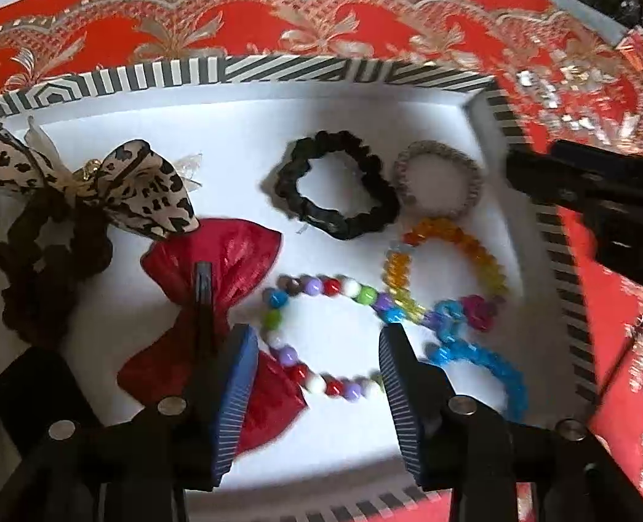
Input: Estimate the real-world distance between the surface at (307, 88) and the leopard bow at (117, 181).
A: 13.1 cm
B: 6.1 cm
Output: A: 13.1 cm
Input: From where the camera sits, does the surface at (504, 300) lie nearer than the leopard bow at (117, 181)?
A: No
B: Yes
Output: A: No
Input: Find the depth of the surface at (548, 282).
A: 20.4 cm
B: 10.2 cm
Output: A: 20.4 cm
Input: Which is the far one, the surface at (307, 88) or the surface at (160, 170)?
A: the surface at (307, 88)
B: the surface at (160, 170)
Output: A: the surface at (307, 88)
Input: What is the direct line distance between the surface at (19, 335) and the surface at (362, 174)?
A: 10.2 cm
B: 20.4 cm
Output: B: 20.4 cm
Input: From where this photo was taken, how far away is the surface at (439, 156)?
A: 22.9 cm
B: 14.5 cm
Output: A: 22.9 cm
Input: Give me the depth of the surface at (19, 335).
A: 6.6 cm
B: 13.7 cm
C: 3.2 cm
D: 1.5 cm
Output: B: 13.7 cm
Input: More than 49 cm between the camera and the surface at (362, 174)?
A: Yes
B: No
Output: B: No
